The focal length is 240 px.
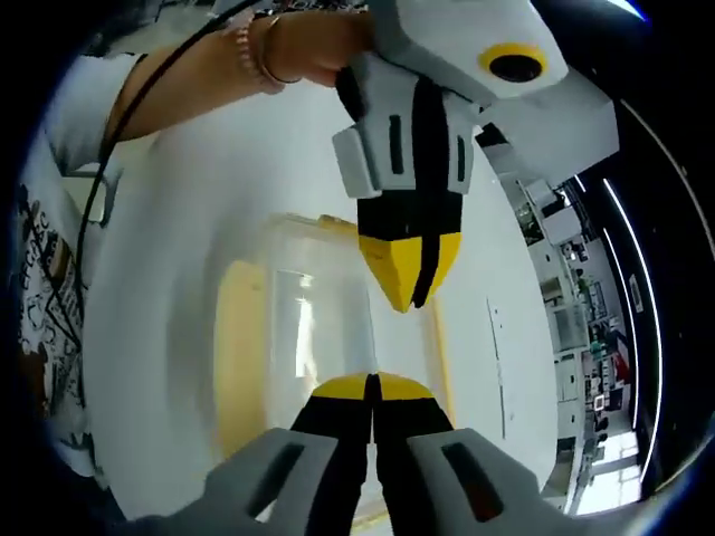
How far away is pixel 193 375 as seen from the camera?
0.123m

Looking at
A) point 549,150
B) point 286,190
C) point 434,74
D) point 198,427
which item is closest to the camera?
point 434,74

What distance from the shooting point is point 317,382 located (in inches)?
7.20

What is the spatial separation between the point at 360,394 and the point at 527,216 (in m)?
3.454

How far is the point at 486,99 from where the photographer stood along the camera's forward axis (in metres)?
0.089

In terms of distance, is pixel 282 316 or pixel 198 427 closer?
pixel 198 427

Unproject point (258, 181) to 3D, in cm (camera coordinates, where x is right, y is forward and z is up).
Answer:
(-11.9, 21.7, 9.6)

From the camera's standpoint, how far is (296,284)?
0.206m

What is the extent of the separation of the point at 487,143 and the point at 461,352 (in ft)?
8.717

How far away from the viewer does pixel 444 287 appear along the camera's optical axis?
346 mm

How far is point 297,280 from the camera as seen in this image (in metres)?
0.208

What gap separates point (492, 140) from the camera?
2.095 meters

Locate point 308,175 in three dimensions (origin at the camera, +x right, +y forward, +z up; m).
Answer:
(-0.075, 0.264, 0.117)

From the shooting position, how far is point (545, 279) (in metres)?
1.806

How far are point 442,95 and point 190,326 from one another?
22.1cm

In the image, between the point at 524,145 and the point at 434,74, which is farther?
the point at 524,145

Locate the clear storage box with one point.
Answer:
(324,335)

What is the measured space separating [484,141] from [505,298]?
8.130 ft
